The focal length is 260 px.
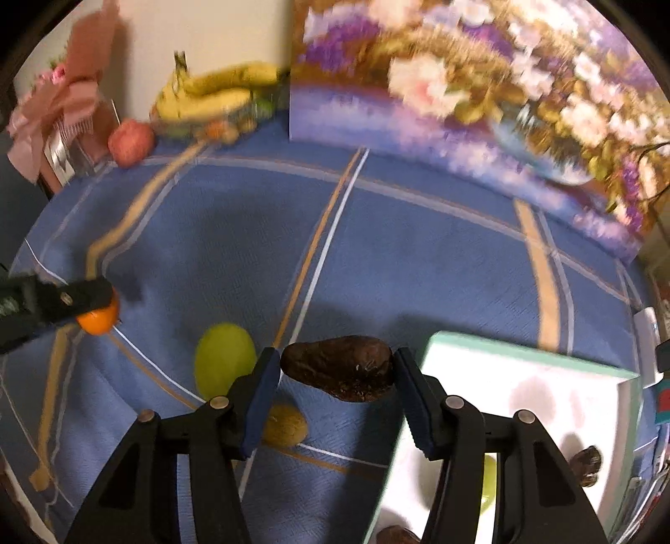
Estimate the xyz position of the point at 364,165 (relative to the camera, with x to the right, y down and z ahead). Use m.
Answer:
(0.032, -0.130, 0.250)

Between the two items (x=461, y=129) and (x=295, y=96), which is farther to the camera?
(x=295, y=96)

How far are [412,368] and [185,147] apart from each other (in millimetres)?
386

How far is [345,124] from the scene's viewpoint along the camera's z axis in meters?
0.249

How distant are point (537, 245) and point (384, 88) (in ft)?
0.754

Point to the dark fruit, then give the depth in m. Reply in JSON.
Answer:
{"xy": [340, 374], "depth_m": 0.108}

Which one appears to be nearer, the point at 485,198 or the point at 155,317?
the point at 155,317

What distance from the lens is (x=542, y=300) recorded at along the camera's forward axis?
6.75 inches

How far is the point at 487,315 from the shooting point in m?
0.168

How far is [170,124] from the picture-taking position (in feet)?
0.819

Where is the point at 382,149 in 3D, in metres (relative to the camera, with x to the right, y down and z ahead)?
(0.055, -0.158, 0.260)

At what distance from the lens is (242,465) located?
124 mm

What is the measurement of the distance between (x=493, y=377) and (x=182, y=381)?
0.217 m

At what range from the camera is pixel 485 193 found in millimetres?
241

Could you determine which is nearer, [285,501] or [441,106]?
[285,501]

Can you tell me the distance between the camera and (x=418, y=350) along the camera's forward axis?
160 millimetres

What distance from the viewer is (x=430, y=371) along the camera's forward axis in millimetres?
153

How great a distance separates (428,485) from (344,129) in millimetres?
336

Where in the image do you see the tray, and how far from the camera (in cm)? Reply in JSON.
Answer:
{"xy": [540, 393], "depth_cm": 14.0}
